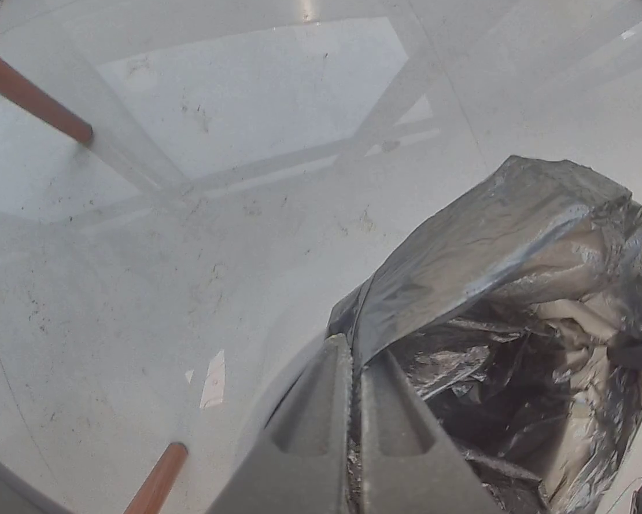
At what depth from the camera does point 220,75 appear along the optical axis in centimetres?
34.8

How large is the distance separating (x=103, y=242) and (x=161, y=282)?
0.09 m

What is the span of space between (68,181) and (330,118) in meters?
0.36

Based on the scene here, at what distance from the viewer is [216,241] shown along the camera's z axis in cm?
35.8

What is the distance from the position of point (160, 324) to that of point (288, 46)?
1.343 ft

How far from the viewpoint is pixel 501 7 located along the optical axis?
0.45 m

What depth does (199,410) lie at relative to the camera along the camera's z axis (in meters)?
0.36

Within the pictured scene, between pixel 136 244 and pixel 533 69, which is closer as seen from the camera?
pixel 136 244

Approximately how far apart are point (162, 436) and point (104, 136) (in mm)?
389

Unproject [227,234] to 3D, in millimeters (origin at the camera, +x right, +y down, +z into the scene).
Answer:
(-114, -24, 360)

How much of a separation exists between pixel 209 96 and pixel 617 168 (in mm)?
912

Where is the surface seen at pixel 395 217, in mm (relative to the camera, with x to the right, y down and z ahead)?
(101, -51, 403)

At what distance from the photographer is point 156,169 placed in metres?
0.34

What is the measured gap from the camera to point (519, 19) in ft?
1.51

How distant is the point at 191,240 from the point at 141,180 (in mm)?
98

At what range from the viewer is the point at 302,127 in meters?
0.37

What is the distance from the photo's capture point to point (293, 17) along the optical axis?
36.2 cm

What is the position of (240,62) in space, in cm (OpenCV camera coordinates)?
(-11.6, -25.9, 35.2)

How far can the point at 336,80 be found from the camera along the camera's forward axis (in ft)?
1.25
